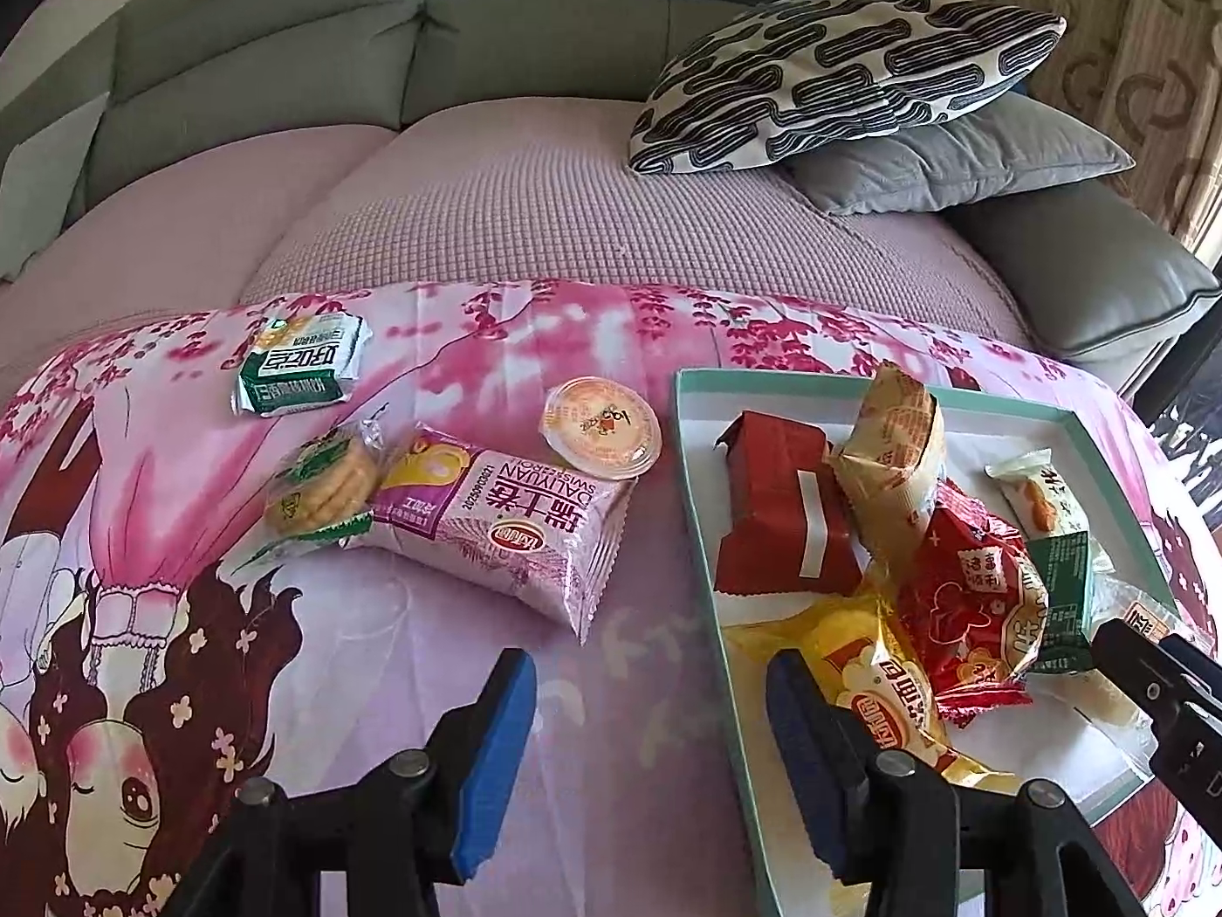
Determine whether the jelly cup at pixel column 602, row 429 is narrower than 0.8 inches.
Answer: no
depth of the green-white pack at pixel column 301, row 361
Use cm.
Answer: 21.3 centimeters
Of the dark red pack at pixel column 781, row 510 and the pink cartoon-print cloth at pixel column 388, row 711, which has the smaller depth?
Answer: the pink cartoon-print cloth
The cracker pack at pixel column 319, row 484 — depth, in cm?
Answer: 16.7 centimeters
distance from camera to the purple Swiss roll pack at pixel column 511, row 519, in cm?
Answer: 17.8 centimeters
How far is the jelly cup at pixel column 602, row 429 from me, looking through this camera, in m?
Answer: 0.204 meters
